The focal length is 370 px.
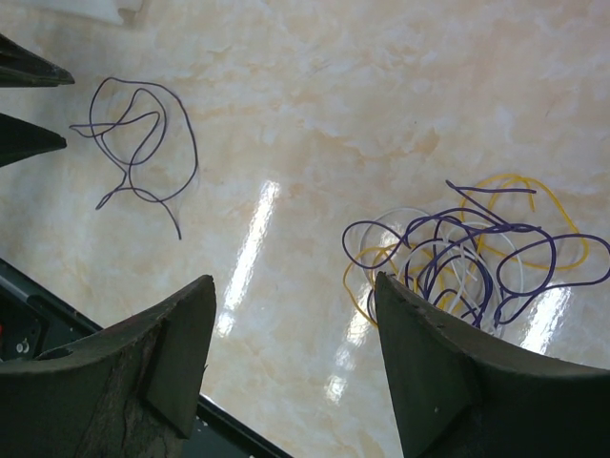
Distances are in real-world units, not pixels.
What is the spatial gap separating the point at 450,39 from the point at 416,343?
263 millimetres

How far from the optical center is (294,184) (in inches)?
12.59

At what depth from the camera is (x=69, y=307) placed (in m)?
0.419

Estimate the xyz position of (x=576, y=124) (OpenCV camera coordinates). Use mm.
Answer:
(181, -72, 246)

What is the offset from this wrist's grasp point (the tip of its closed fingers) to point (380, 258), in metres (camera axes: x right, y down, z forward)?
(0.063, 0.000, 0.141)

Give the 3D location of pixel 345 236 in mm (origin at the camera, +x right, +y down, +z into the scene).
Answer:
(33, 3, 301)

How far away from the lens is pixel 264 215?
330mm

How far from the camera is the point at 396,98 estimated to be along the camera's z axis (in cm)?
29.1

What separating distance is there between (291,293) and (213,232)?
0.096 metres

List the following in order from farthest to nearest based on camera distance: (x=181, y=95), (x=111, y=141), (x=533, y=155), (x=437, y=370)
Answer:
1. (x=111, y=141)
2. (x=181, y=95)
3. (x=533, y=155)
4. (x=437, y=370)

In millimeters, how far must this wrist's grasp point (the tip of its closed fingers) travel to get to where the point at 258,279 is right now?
185

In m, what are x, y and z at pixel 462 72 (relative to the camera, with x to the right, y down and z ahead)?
(0.117, -0.118, 0.274)

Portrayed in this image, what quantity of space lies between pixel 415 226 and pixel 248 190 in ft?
0.488

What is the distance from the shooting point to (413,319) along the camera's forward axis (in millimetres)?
99

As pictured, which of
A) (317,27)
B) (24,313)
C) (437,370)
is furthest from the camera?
(24,313)

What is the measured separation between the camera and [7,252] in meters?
0.462

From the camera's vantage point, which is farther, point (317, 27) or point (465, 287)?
point (317, 27)

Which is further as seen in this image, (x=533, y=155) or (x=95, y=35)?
(x=95, y=35)

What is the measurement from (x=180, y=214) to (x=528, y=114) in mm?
303

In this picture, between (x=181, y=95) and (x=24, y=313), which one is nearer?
(x=181, y=95)

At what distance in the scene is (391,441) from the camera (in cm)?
28.1

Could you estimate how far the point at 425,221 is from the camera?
0.279 m

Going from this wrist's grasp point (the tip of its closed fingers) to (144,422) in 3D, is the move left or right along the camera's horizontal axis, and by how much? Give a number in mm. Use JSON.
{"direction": "left", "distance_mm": 31}

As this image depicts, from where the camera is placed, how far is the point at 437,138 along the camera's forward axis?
0.278m

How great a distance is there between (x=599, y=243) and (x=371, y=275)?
151 mm

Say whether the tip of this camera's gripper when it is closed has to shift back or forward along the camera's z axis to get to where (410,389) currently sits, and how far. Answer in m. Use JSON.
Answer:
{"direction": "back", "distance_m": 0.047}
